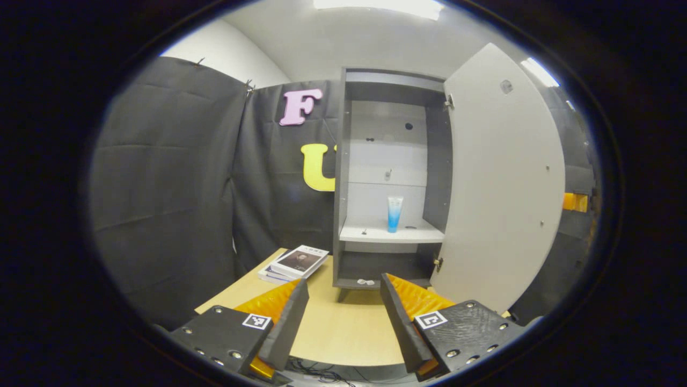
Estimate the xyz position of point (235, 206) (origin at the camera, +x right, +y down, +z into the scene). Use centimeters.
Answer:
(-84.4, 9.2, 115.4)

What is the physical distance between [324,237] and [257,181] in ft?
2.208

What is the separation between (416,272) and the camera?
2.044 ft

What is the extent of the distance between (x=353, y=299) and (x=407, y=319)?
681mm

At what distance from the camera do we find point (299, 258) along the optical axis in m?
0.819

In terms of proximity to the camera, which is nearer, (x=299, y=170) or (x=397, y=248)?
(x=397, y=248)

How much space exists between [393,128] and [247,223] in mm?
1241

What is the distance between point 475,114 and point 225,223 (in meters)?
1.494

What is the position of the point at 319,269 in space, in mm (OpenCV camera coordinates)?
(-132, 454, 863)

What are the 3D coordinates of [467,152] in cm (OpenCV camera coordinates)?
(37.0, -14.9, 39.8)

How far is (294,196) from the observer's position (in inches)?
45.21

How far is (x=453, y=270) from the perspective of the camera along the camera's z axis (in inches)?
16.55

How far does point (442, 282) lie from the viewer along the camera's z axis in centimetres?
46.1

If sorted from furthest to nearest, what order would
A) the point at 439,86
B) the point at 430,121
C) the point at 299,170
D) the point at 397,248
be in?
1. the point at 299,170
2. the point at 397,248
3. the point at 430,121
4. the point at 439,86

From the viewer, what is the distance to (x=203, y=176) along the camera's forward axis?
861 mm

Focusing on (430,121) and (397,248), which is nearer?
(430,121)

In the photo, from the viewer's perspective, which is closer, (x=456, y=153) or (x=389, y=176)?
(x=456, y=153)

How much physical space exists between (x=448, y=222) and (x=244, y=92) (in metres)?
1.813

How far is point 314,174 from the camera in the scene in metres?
1.119

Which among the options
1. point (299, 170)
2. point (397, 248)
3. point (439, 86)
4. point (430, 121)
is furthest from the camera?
point (299, 170)

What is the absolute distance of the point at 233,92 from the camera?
0.976 meters

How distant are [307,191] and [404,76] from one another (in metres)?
0.950

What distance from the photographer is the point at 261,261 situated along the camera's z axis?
1.217 m
